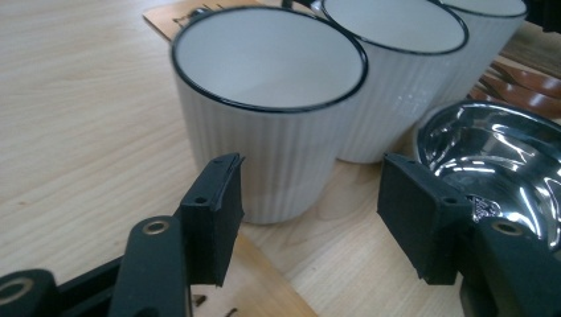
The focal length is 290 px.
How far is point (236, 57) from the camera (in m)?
0.16
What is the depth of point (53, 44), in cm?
28.0
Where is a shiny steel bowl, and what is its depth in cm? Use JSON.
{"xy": [487, 145], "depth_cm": 21.8}
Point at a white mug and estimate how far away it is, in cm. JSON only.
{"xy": [271, 65], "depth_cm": 16.7}
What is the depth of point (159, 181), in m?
0.19
